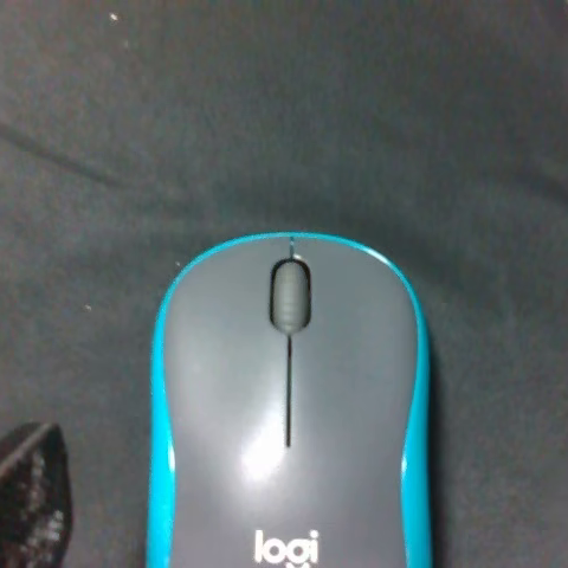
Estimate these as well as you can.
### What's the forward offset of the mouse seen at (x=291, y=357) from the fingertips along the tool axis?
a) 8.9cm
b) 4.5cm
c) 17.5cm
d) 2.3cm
d) 2.3cm

